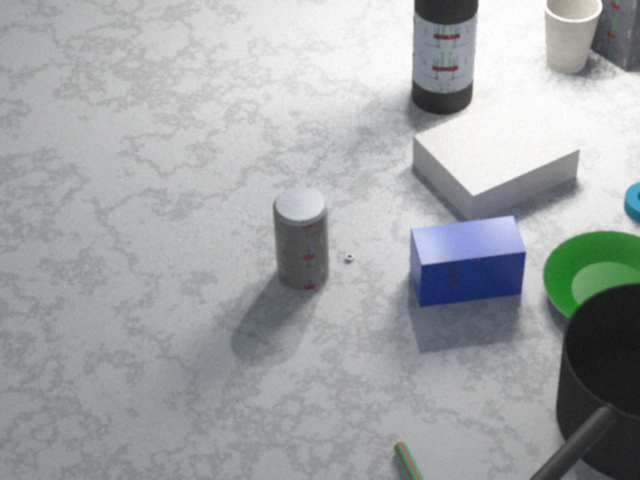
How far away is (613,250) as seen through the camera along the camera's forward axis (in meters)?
1.76

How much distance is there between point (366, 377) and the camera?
1.63 m

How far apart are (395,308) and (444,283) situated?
70mm

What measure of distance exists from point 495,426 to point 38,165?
74.2 cm

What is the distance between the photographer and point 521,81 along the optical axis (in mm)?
2017

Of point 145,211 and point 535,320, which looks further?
point 145,211

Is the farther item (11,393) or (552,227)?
(552,227)

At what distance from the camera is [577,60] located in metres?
2.01

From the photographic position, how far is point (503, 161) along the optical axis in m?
1.82

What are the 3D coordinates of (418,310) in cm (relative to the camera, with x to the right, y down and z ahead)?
(12.0, 8.6, 170.6)

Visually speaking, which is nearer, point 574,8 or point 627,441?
point 627,441

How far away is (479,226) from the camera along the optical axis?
1700 millimetres

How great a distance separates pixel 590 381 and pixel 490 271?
17.8 cm

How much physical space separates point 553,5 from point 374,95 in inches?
11.39

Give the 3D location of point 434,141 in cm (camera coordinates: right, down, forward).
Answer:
(15.2, -13.1, 185.3)

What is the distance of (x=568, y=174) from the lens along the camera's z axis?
6.094 feet

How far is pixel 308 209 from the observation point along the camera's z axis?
1661mm
